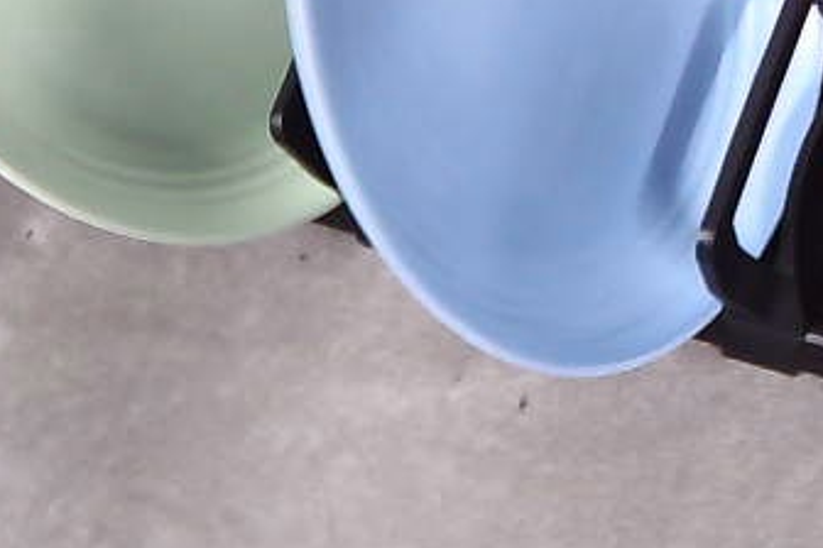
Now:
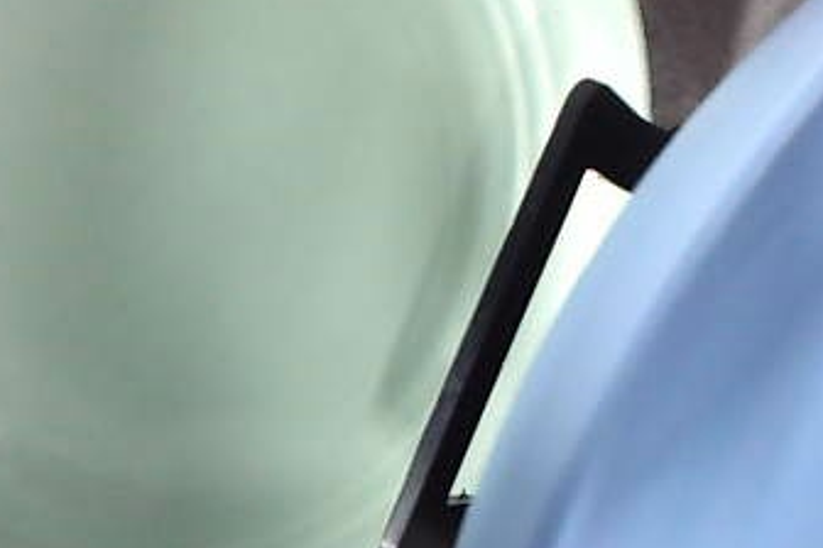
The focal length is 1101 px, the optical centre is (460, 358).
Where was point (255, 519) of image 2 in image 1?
[189, 149]
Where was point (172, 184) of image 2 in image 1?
out of view
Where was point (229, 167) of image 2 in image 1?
out of view
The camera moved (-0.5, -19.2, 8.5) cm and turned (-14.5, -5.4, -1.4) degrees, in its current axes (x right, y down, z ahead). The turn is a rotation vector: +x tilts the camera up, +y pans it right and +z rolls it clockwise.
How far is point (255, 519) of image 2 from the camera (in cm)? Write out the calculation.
Match in image 1: (189, 149)
Lens distortion: small
With the camera's turn undone = (189, 149) rotated by (14.5, 5.4, 1.4) degrees = (288, -160)
Disparity in y = -160 − 519 = -679 px
Pixels from centre = -160 − 358 = -518 px
Depth = (focal length × move down − pixels from centre × move ahead) / disparity = (1101 × (-19.2) − (-518) × 8.5) / (-679) = (-21139.2 − (-4403)) / (-679) = -16736.2 / (-679) = 24.6 cm
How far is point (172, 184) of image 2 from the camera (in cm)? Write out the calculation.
Match in image 1: out of view, so can't triangulate
Depth ≈ 21.7 cm
